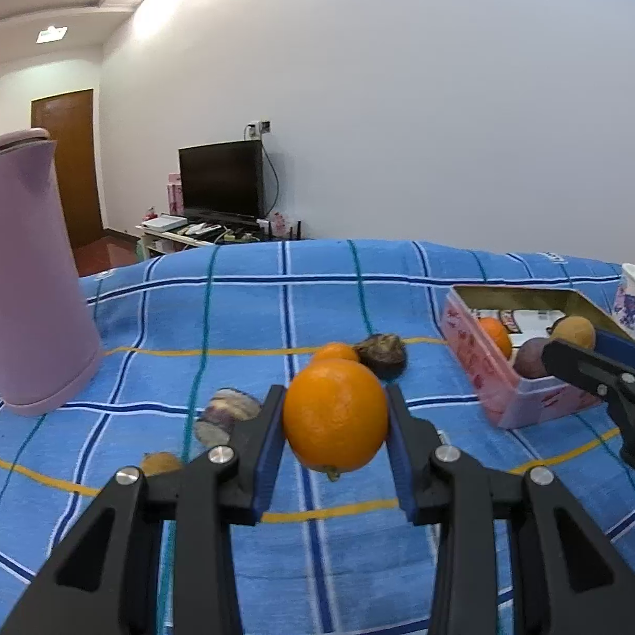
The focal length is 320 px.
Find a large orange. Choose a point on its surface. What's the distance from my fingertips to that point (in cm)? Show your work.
Where the fingertips would meet: pixel (334, 397), depth ≈ 13.1 cm
Large orange: pixel (336, 400), depth ≈ 9.5 cm
Forward = object depth − fingertip depth = 9.5 − 13.1 = -3.6 cm
Right of the fingertips ≈ 0.1 cm
Down from the fingertips ≈ -0.9 cm
Straight-line distance = √(forward² + right² + down²) = √((-3.6)² + 0.1² + (-0.9)²) = 3.7 cm
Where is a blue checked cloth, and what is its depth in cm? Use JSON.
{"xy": [344, 572], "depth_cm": 12.1}
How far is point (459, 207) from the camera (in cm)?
123.4
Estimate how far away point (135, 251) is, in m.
2.89
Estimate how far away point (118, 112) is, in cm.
231.9
